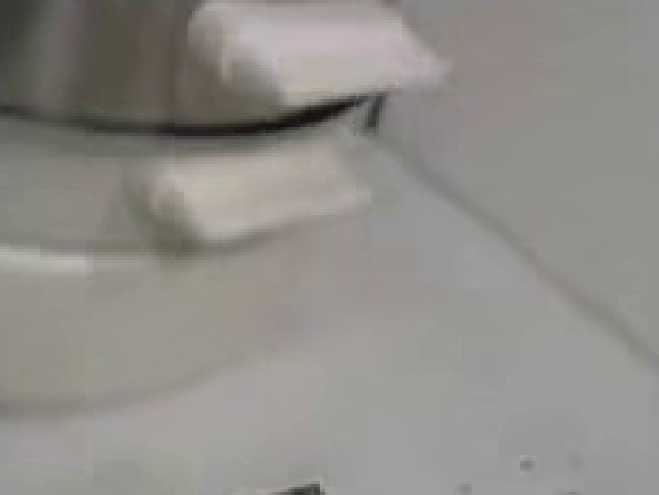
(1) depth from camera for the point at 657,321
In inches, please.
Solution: About 22.8 in.
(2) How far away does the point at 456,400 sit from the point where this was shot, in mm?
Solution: About 490 mm.
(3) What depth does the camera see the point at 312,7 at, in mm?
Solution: About 334 mm.
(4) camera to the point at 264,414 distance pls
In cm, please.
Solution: About 44.5 cm.
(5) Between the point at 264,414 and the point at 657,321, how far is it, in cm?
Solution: About 27.7 cm.
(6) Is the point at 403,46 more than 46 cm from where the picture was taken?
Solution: Nope.
